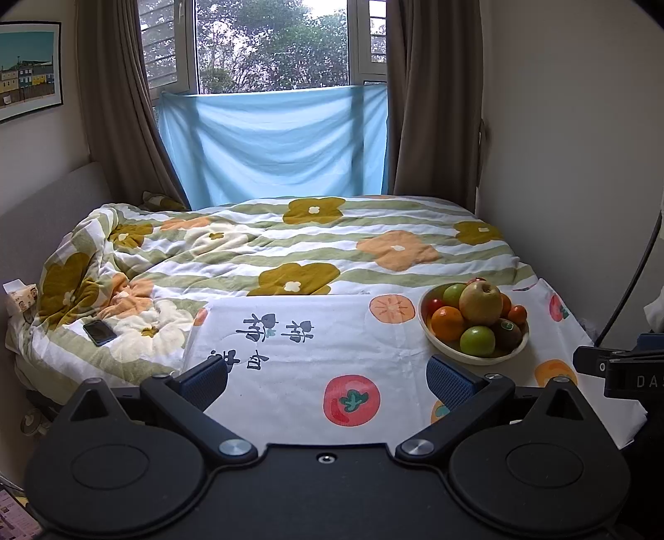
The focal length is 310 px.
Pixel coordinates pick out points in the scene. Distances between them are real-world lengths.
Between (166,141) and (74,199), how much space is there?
25.95 inches

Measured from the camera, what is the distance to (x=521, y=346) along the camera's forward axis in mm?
409

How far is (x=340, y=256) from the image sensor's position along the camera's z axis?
1054 millimetres

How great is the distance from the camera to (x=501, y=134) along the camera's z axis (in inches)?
47.26

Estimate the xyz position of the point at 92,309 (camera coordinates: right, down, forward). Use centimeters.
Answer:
(-79.7, 7.4, 83.2)

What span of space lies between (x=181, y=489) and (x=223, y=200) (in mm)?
1891

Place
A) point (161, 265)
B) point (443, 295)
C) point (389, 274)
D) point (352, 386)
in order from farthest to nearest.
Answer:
point (161, 265) > point (389, 274) > point (443, 295) > point (352, 386)

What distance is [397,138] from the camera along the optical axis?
152.2cm

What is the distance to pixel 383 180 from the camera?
68.77 inches

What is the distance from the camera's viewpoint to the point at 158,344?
0.73 meters

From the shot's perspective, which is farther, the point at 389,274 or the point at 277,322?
the point at 389,274

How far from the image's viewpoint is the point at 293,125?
1551 millimetres

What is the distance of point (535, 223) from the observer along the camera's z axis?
1.09m

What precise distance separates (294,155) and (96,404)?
176.0 centimetres

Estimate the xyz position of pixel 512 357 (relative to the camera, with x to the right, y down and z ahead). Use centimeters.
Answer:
(28.1, 10.4, 40.0)

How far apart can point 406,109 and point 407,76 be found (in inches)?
7.10

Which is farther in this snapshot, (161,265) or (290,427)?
(161,265)
